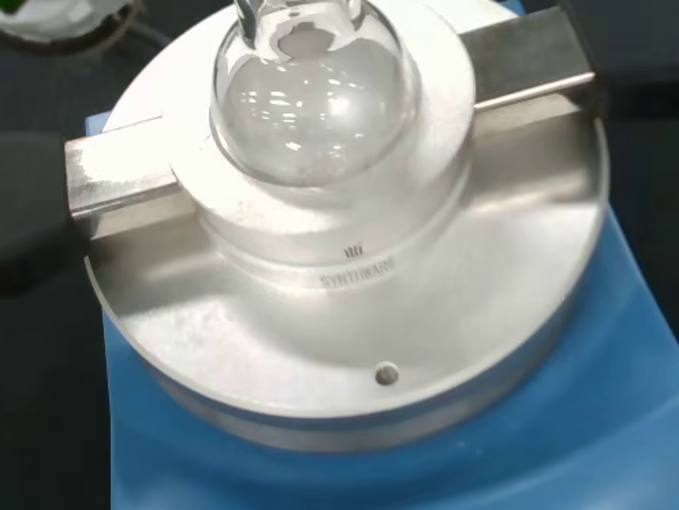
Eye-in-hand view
How far from the camera would you say the blue housing at pixel (411,497) is? A rough figure will do.
Approx. 220 millimeters.
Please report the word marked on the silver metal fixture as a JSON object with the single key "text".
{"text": "SYNTHWARE"}
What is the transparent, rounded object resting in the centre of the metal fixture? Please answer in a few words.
A round-bottom glass flask
Would you say the flask at pixel (313,79) lies more than 300 millimeters from where the camera is? (Y/N)
N.
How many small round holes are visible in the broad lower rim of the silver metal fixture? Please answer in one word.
One
